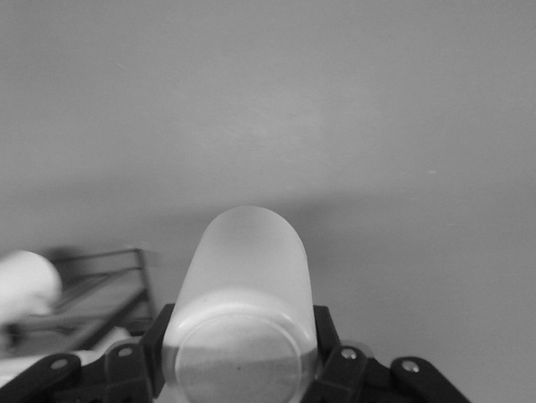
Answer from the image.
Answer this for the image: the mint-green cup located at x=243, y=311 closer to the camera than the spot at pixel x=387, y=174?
Yes

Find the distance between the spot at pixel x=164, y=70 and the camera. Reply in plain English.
In this image, the depth of the spot at pixel x=164, y=70 is roughly 0.442 m.

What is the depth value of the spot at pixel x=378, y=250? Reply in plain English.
The range from the camera to the spot at pixel x=378, y=250 is 0.462 m.

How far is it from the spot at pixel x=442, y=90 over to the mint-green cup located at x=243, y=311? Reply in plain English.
A string stretched from the spot at pixel x=442, y=90 to the mint-green cup located at x=243, y=311 would measure 0.443 m.

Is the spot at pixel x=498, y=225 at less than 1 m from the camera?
Yes

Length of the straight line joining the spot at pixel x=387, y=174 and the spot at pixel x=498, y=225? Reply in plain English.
The spot at pixel x=498, y=225 lies at a distance from the spot at pixel x=387, y=174 of about 0.173 m.

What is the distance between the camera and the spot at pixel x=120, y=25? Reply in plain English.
By my estimate, the spot at pixel x=120, y=25 is 0.436 m from the camera.

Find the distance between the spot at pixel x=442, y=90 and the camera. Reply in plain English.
Seen from the camera, the spot at pixel x=442, y=90 lies at a depth of 0.430 m.

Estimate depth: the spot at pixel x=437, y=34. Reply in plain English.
The spot at pixel x=437, y=34 appears at a camera distance of 0.421 m.

